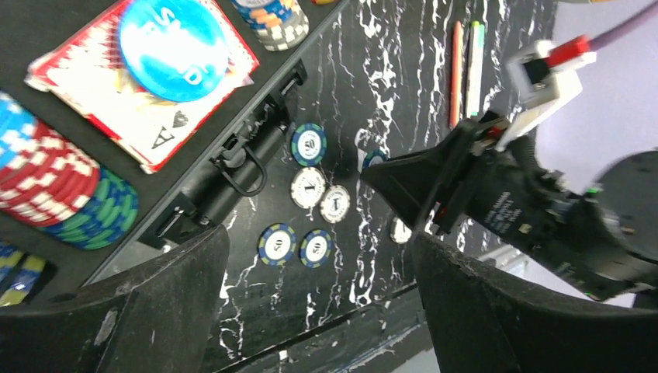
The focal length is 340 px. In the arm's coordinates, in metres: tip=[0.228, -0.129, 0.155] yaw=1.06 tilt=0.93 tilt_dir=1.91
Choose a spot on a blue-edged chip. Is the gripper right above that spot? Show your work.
Blue-edged chip: at (316, 246)
Going straight down, the gripper lands at: (201, 183)
Error right in the picture ≈ 0.115 m
Error up in the picture ≈ -0.083 m
Picture right, in the arm's axes = (cos(yaw), sin(yaw)) = (cos(1.06), sin(1.06)) = (0.489, 0.872)
Picture up, in the arm's axes = (-sin(yaw), cos(yaw)) = (-0.872, 0.489)
Move = error right × picture right + error up × picture up = 0.115 × (0.489, 0.872) + (-0.083) × (-0.872, 0.489) = (0.129, 0.060) m
Target = tip + move = (0.228, -0.129) + (0.129, 0.060) = (0.357, -0.069) m
Length of the move = √(0.129² + 0.060²) = 0.142 m
Lined up (within 0.02 m)? 0.142 ≥ 0.02, so no
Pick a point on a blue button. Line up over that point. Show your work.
Blue button: at (172, 40)
Going straight down, the gripper lands at: (201, 183)
Error right in the picture ≈ -0.034 m
Error up in the picture ≈ 0.083 m
Picture right, in the arm's axes = (cos(yaw), sin(yaw)) = (cos(1.06), sin(1.06)) = (0.489, 0.872)
Picture up, in the arm's axes = (-sin(yaw), cos(yaw)) = (-0.872, 0.489)
Move = error right × picture right + error up × picture up = -0.034 × (0.489, 0.872) + 0.083 × (-0.872, 0.489) = (-0.089, 0.011) m
Target = tip + move = (0.228, -0.129) + (-0.089, 0.011) = (0.139, -0.118) m
Length of the move = √((-0.089)² + 0.011²) = 0.090 m
Lined up before the move (within 0.02 m)? 0.090 ≥ 0.02, so no
